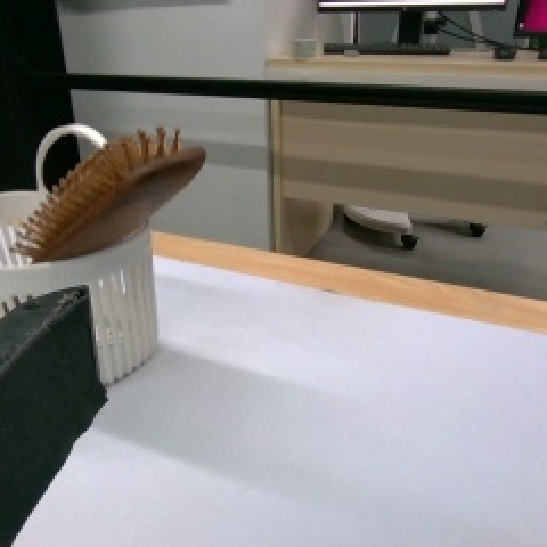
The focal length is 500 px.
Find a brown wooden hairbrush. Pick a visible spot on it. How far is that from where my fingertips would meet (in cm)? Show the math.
Where the fingertips would meet: pixel (320, 302), depth ≈ 11.2 cm
Brown wooden hairbrush: pixel (105, 199), depth ≈ 25.3 cm
Forward = object depth - fingertip depth = 25.3 - 11.2 = 14.1 cm
Right of the fingertips ≈ -9.9 cm
Down from the fingertips ≈ -4.4 cm
Straight-line distance = √(forward² + right² + down²) = √(14.1² + (-9.9)² + (-4.4)²) = 17.8 cm
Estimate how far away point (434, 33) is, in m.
1.748
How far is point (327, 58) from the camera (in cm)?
139.3
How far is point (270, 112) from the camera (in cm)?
148.6
